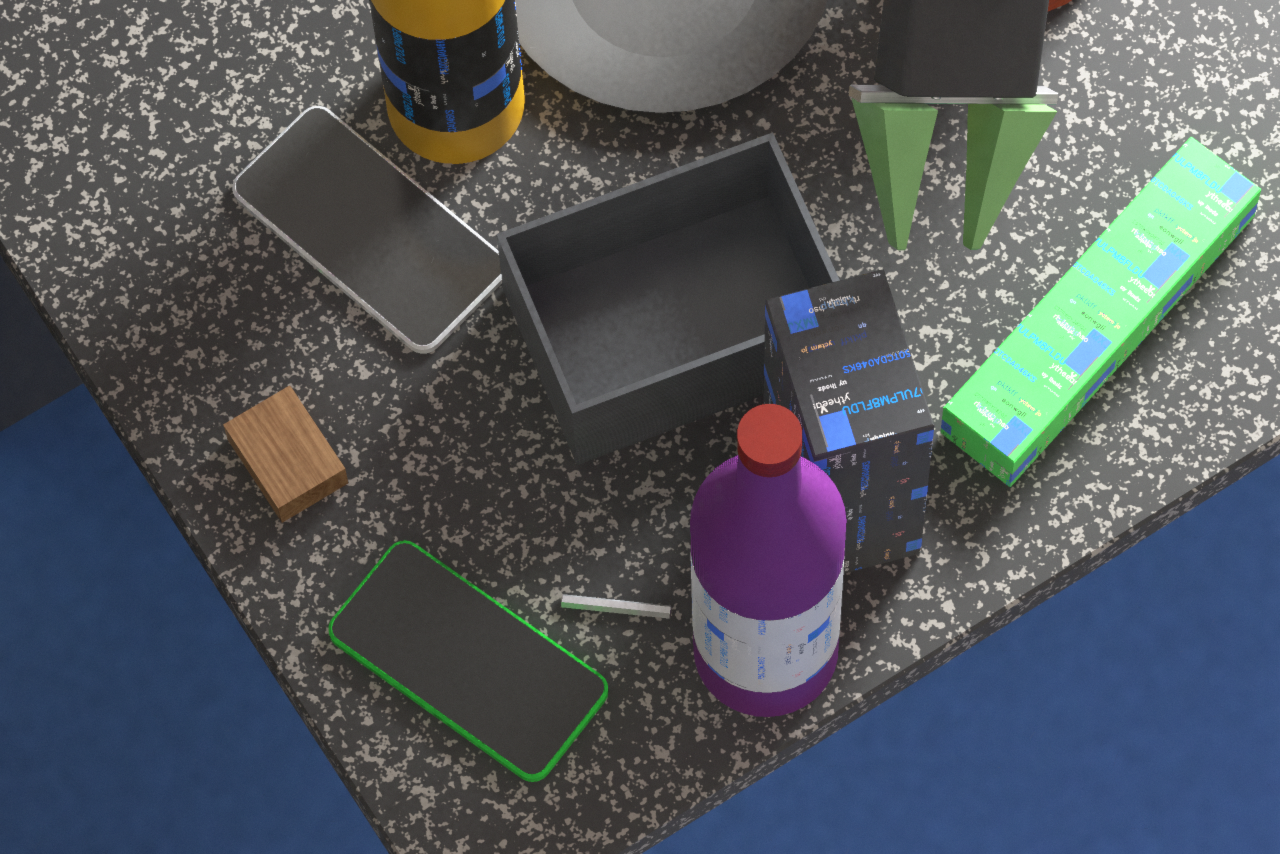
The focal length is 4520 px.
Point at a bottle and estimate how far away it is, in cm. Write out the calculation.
Location: (767, 571)
Edge pixels: (691, 560), (843, 560)
Apparent size = 843 − 691 = 152 px
Actual size ≈ 7.4 cm
Depth = focal length × actual size ÷ apparent size = 4520 × 7.4 ÷ 152 = 220.1 cm
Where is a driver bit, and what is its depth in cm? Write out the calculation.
Location: (616, 606)
Edge pixels: (561, 600), (670, 612)
Apparent size = √((670 − 561)² + (612 − 600)²) = 110 px
Actual size ≈ 5.8 cm
Depth = focal length × actual size ÷ apparent size = 4520 × 5.8 ÷ 110 = 238.3 cm
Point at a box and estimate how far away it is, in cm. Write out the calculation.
Location: (1099, 311)
Edge pixels: (970, 454), (1230, 166)
Apparent size = √((1230 − 970)² + (454 − 166)²) = 388 px
Actual size ≈ 21.3 cm
Depth = focal length × actual size ÷ apparent size = 4520 × 21.3 ÷ 388 = 248.1 cm
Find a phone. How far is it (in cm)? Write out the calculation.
Location: (468, 660)
Edge pixels: (361, 583), (576, 737)
Apparent size = √((576 − 361)² + (737 − 583)²) = 264 px
Actual size ≈ 14.2 cm
Depth = focal length × actual size ÷ apparent size = 4520 × 14.2 ÷ 264 = 243.1 cm
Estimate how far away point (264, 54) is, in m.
2.504
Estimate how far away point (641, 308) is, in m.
2.439
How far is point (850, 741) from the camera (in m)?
3.314
